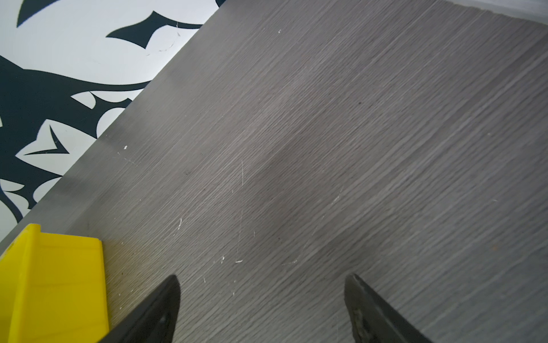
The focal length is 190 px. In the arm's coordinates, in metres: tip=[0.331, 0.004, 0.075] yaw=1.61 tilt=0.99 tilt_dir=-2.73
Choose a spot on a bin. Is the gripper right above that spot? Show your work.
Bin: at (59, 276)
Where the gripper would land: (302, 274)
Error right in the picture ≈ -0.244 m
Error up in the picture ≈ -0.002 m
Picture right, in the arm's axes = (cos(yaw), sin(yaw)) = (cos(1.61), sin(1.61)) = (-0.039, 0.999)
Picture up, in the arm's axes = (-sin(yaw), cos(yaw)) = (-0.999, -0.039)
Move = error right × picture right + error up × picture up = -0.244 × (-0.039, 0.999) + (-0.002) × (-0.999, -0.039) = (0.012, -0.244) m
Target = tip + move = (0.331, 0.004) + (0.012, -0.244) = (0.343, -0.240) m
Length of the move = √(0.012² + (-0.244)²) = 0.244 m
Lined up (within 0.02 m)? 0.244 ≥ 0.02, so no
